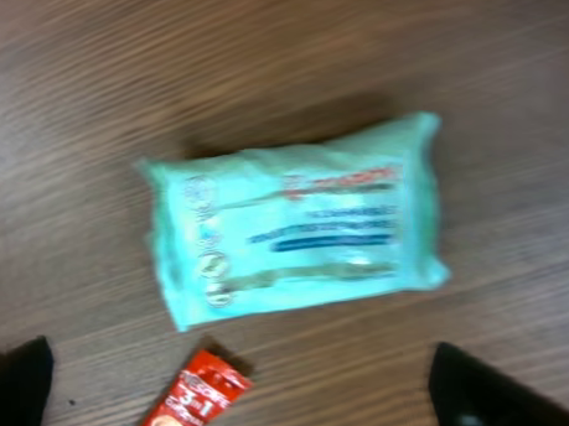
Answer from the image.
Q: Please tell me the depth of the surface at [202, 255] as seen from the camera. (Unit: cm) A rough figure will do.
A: About 16 centimetres from the camera.
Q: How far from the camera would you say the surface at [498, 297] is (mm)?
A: I'd say 210 millimetres.
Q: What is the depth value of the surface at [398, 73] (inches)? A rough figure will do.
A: It's about 7 inches away.
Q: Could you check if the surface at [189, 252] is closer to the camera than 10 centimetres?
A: nope
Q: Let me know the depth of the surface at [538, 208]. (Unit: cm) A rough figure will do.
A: About 20 centimetres.
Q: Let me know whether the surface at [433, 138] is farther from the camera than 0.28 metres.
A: nope
